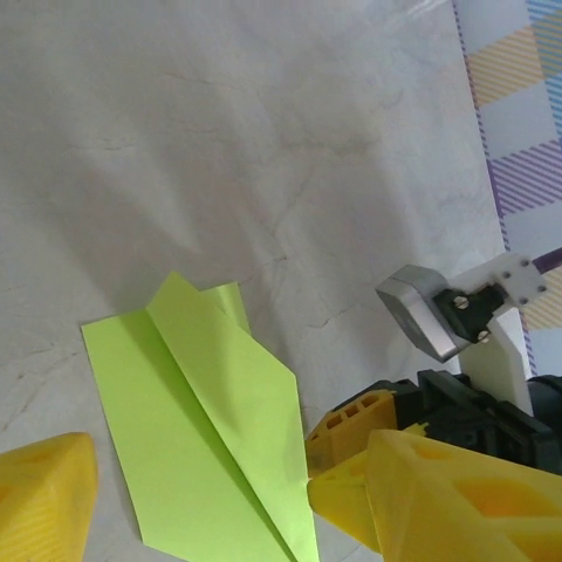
<question>how much distance between gripper fingers and the paper located at (200, 404)
A: 20 centimetres B: 13 centimetres</question>
<answer>B: 13 centimetres</answer>
